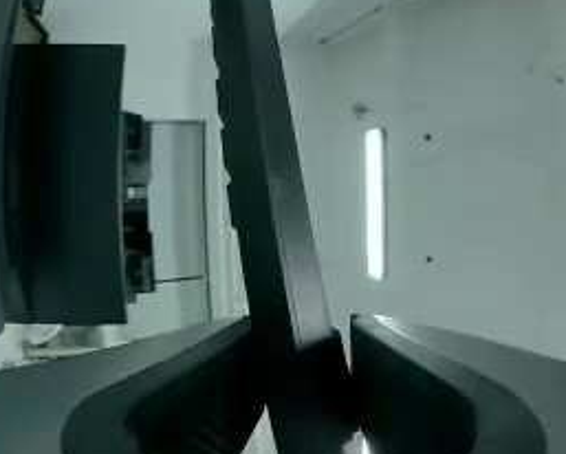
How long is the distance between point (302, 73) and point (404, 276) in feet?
8.101

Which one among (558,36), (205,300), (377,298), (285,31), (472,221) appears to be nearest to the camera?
(558,36)

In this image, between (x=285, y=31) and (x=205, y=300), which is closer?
(x=285, y=31)

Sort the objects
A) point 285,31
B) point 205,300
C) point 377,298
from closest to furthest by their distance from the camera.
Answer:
point 285,31 → point 377,298 → point 205,300

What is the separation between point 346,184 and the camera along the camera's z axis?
12.332 ft

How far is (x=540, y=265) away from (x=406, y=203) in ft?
4.419

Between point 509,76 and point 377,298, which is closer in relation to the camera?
point 509,76

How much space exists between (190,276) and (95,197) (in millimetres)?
3501

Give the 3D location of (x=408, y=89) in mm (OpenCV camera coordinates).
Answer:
(1162, -1246, 2758)

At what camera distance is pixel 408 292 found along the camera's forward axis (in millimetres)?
3187

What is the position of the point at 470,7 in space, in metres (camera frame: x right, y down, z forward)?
(1.480, -1.680, 2.008)

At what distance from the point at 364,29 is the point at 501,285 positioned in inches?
110.61

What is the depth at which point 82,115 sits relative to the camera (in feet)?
2.054

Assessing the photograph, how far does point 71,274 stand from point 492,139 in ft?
8.541

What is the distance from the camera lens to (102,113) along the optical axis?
63.6 centimetres

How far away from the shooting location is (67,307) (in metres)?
0.706

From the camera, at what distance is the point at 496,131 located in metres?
2.104

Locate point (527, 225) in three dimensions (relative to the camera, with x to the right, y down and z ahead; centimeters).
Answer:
(172.3, 6.2, 204.5)

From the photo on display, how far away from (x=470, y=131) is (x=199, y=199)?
2940 mm

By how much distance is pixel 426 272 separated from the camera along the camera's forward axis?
2.978 meters

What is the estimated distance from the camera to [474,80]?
2.158 metres

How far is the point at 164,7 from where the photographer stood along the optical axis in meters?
2.350
